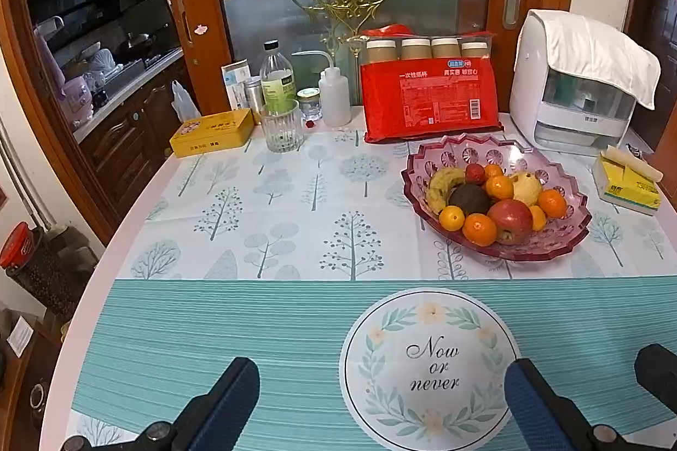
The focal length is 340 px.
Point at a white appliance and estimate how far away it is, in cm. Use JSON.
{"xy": [570, 104], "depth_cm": 52.3}
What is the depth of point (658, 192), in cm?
47.2
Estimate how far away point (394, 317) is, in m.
0.395
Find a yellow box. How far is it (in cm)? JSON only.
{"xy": [220, 132], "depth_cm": 61.5}
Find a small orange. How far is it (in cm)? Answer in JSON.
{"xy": [478, 230], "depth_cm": 40.2}
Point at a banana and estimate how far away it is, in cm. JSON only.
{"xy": [448, 178], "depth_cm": 46.2}
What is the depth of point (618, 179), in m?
0.493
